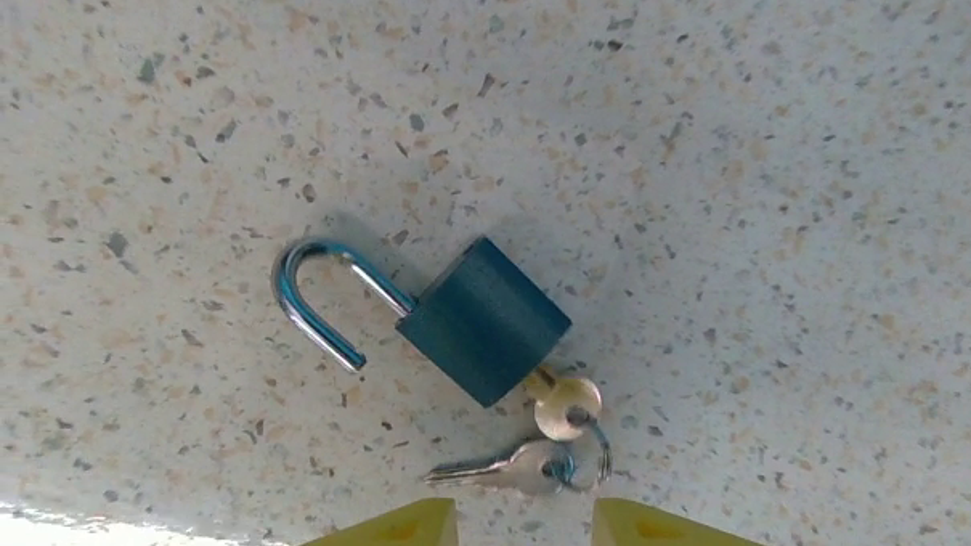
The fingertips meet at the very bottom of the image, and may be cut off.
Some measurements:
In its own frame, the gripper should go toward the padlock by 0.8 cm to the left and 1.5 cm up.
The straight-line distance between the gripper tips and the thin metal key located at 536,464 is 4.3 cm.
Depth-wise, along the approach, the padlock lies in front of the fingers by 3.6 cm.
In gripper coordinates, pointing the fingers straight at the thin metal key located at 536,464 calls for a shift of 0.3 cm to the right and 2.0 cm down.
